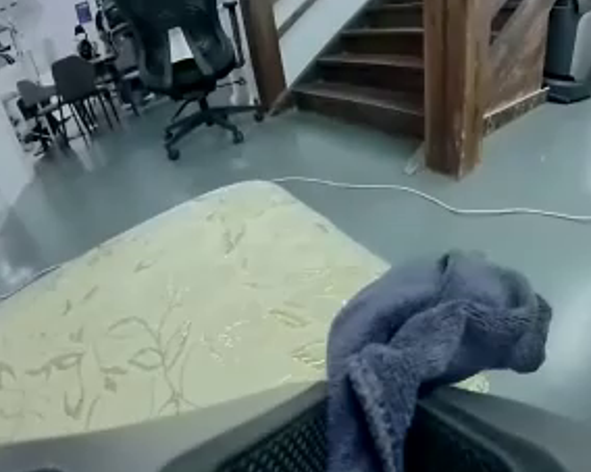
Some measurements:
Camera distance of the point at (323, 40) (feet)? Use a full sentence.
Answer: The distance from the camera to the point at (323, 40) is 6.5 ft.
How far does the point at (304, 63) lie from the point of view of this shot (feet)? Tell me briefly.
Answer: The scene depth at the point at (304, 63) is 6.5 ft.
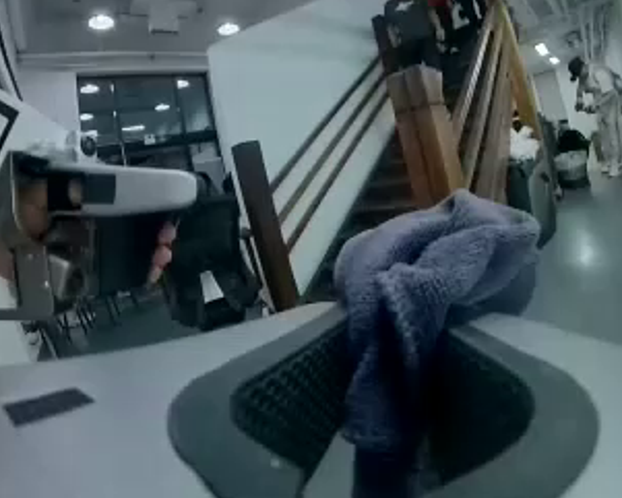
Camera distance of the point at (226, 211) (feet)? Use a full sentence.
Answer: The distance from the camera to the point at (226, 211) is 5.6 ft.
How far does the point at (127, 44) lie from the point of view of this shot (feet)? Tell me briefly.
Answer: The scene depth at the point at (127, 44) is 20.5 ft.
